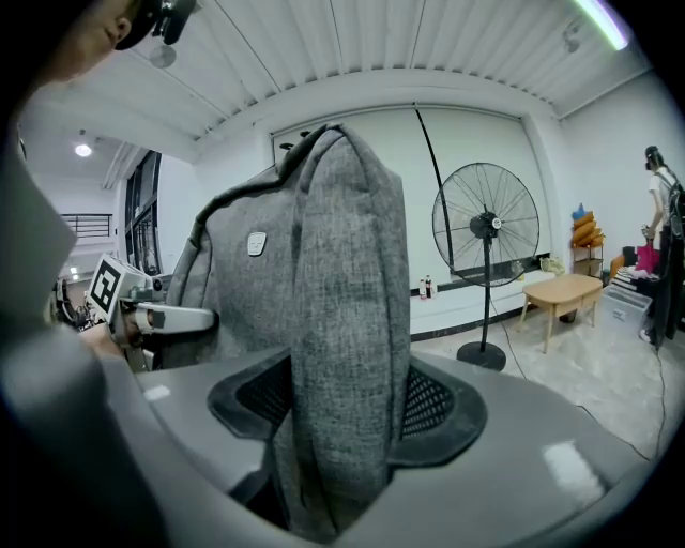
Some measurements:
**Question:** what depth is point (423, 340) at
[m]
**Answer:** 1.468 m

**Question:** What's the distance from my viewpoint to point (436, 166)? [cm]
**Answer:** 138.5 cm

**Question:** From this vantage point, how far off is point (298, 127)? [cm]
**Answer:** 150.3 cm

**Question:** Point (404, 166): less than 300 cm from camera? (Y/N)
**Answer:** Y

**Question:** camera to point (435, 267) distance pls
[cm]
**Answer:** 153.7 cm

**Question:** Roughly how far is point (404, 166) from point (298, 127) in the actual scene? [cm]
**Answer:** 131.8 cm

